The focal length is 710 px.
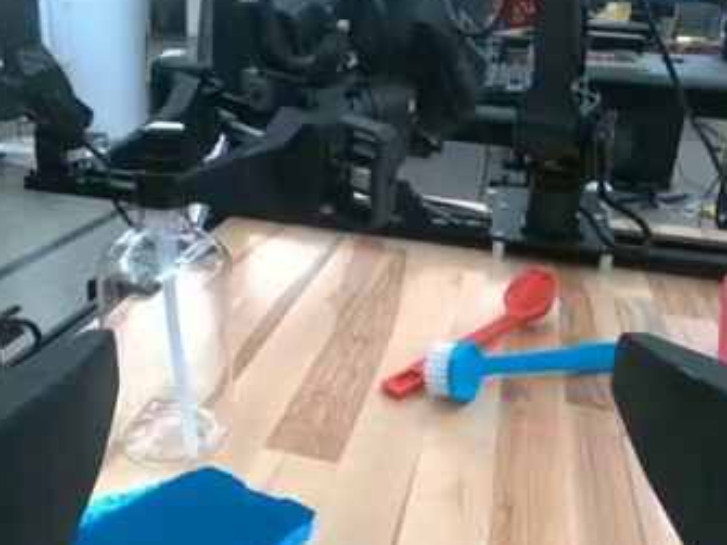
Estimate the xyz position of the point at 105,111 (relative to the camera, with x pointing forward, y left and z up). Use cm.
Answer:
(343.1, 131.9, 81.9)

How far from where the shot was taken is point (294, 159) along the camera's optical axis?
0.343m

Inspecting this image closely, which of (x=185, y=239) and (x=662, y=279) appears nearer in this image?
(x=185, y=239)

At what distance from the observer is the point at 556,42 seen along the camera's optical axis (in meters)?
0.652

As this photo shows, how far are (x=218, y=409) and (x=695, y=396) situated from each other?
35.1 centimetres

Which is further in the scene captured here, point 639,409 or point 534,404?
point 534,404

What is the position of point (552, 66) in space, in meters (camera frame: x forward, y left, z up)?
(0.666, -0.175, 0.194)

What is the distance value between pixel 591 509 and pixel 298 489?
0.545 feet

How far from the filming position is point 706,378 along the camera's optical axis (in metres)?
0.091

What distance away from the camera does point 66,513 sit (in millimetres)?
88

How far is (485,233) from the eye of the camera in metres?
0.770

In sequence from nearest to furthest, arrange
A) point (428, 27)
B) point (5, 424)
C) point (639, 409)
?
point (5, 424), point (639, 409), point (428, 27)

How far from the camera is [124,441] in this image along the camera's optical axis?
15.58 inches

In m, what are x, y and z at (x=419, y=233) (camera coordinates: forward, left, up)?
(0.784, -0.060, 0.044)

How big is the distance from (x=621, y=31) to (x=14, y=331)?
4.181 ft

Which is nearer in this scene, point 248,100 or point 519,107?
point 248,100

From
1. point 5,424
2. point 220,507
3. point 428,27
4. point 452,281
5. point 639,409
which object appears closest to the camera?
point 5,424

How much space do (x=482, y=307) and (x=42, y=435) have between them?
0.571 metres

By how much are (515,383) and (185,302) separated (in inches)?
10.53

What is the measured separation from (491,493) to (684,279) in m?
0.404

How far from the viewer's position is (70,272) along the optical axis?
226.6 cm

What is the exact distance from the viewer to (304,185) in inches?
13.81

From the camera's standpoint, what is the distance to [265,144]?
1.101 feet
